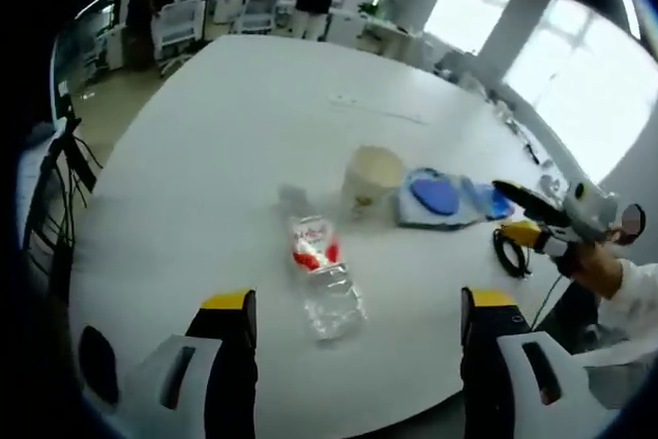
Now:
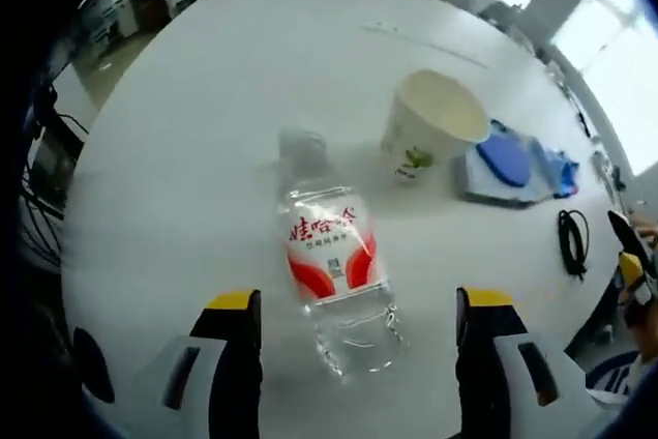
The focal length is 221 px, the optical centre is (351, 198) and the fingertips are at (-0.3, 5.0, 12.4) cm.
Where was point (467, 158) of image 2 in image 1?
[400, 198]
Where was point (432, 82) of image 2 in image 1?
[372, 153]
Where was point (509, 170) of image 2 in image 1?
[437, 204]
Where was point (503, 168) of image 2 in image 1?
[432, 203]
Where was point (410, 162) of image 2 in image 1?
[358, 203]
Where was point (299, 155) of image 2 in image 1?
[292, 200]
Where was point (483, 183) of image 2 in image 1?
[415, 214]
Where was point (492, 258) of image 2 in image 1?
[429, 264]
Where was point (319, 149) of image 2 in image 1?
[302, 196]
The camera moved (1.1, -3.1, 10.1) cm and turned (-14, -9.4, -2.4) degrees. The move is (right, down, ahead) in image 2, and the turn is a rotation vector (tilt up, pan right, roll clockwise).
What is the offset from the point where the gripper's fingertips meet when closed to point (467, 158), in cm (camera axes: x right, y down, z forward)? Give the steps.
Match in image 1: (400, 198)
Lens distortion: too large to triangulate
Depth by eye ≈ 20.8 cm
Right of the camera ≈ 12.2 cm
Down from the camera ≈ -4.2 cm
Offset = (right, down, depth) - fingertips = (12.2, -4.2, 20.8) - (-0.3, 5.0, 12.4) = (12.5, -9.2, 8.4) cm
Would the fingertips close on that exact spot? no
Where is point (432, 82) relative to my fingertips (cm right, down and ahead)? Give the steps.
Match in image 1: (372, 153)
Lens distortion: too large to triangulate
Depth by eye ≈ 13.6 cm
Right of the camera ≈ 5.9 cm
Down from the camera ≈ -8.5 cm
Offset = (right, down, depth) - fingertips = (5.9, -8.5, 13.6) - (-0.3, 5.0, 12.4) = (6.2, -13.5, 1.2) cm
Would the fingertips close on that exact spot? no
